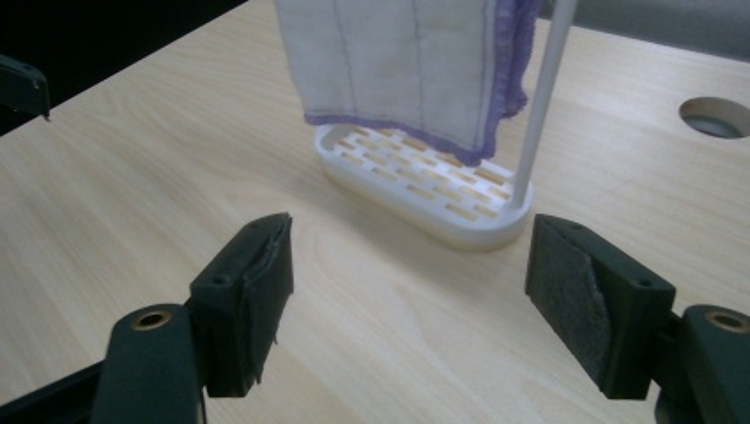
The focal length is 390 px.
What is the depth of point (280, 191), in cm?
29.8
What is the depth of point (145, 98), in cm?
40.8
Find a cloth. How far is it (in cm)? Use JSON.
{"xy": [409, 66], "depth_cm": 18.2}
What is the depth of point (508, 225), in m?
0.224
